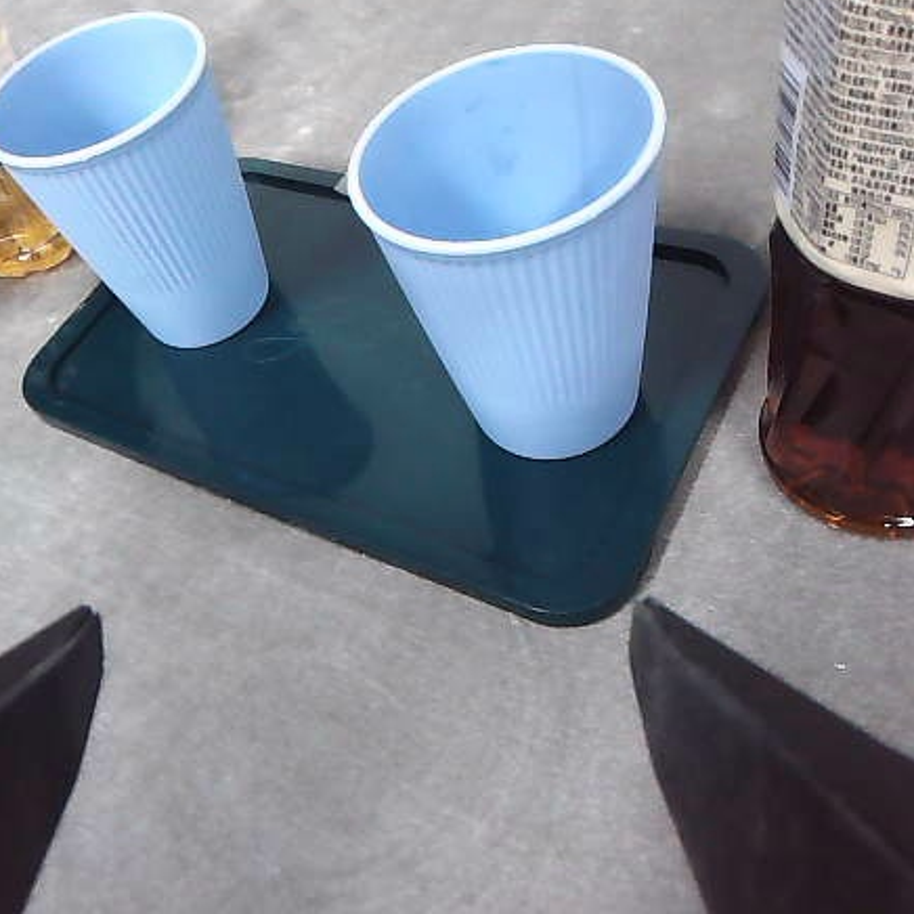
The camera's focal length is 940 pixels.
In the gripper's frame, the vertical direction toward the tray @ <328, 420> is down.
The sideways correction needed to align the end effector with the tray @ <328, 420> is 14mm to the left.
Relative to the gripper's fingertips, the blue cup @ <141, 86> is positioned 84mm to the left, 56mm up and 269mm forward.
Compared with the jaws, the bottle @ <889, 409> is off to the right.
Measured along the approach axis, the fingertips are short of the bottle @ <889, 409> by 110mm.
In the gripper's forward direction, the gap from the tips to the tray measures 217mm.
